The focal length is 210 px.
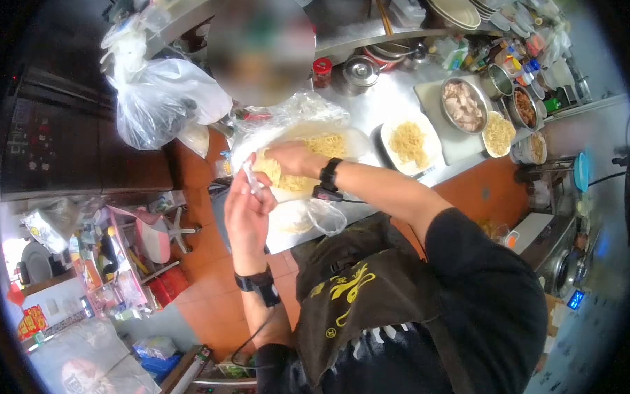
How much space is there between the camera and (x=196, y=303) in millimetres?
1474

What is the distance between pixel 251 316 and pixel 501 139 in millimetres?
1064

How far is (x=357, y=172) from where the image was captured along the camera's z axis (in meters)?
0.411

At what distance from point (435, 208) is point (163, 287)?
1.834 m

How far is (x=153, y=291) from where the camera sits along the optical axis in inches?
46.72

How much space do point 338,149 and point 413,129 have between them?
27.5 centimetres

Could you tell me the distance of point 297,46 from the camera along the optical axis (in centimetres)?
44.3

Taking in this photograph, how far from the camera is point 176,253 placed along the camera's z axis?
61.09 inches

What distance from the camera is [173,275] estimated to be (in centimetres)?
144.5

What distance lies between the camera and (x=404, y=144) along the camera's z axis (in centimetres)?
66.2

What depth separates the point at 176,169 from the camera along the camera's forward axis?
151.7 centimetres

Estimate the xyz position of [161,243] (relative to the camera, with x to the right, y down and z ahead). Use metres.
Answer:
(-1.091, 0.328, 1.207)

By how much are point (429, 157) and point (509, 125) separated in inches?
17.95

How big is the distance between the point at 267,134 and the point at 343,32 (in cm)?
39.8

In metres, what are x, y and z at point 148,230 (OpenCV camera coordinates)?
(-1.223, 0.244, 1.207)

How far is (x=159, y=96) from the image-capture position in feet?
0.885

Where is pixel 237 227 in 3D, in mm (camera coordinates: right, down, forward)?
(-111, 43, 290)
